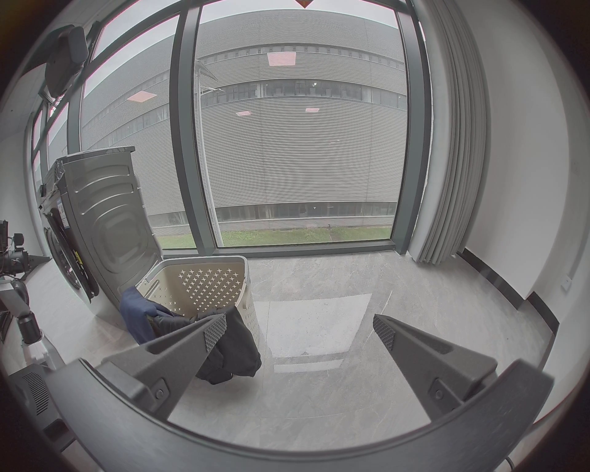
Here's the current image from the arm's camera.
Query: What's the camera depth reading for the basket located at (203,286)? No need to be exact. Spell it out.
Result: Five hundred seventy-six millimetres
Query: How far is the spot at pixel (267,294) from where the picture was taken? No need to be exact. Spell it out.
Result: Eight hundred twenty-four millimetres
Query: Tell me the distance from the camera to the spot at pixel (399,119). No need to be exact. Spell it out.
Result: Eight hundred ten millimetres
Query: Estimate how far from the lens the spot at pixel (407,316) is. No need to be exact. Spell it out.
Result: Six hundred twenty-eight millimetres
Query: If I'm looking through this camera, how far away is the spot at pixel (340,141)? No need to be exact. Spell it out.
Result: Eight hundred eighty-five millimetres
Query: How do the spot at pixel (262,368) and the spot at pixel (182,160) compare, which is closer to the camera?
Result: The spot at pixel (262,368)
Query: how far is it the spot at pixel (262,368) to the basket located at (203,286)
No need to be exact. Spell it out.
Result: Three hundred ninety-one millimetres
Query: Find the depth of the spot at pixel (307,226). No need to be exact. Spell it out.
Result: One thousand one hundred forty-two millimetres
